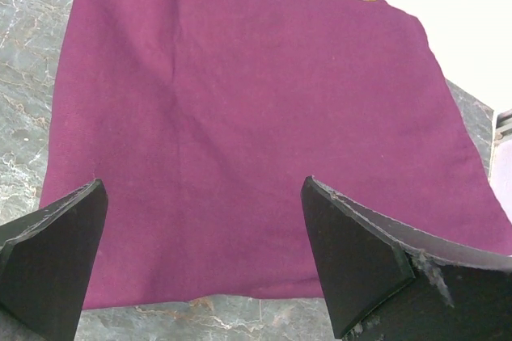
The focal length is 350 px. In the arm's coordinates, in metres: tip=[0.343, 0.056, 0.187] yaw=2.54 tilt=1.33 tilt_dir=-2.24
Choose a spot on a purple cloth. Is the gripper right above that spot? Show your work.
Purple cloth: pixel (243, 86)
Going straight down, the gripper lands at: (165, 231)
Gap right in the picture ~ 0.068 m
Gap up in the picture ~ 0.140 m
Picture right, in the arm's axes = (cos(yaw), sin(yaw)) = (cos(2.54), sin(2.54)) = (-0.824, 0.566)
Picture up, in the arm's axes = (-sin(yaw), cos(yaw)) = (-0.566, -0.824)
Move = gap right * picture right + gap up * picture up = 0.068 * (-0.824, 0.566) + 0.140 * (-0.566, -0.824) = (-0.135, -0.077) m
Target = tip + move = (0.343, 0.056) + (-0.135, -0.077) = (0.208, -0.021) m
Length of the move = sqrt((-0.135)**2 + (-0.077)**2) = 0.155 m
Lined up (within 0.02 m)? 0.155 >= 0.02, so no
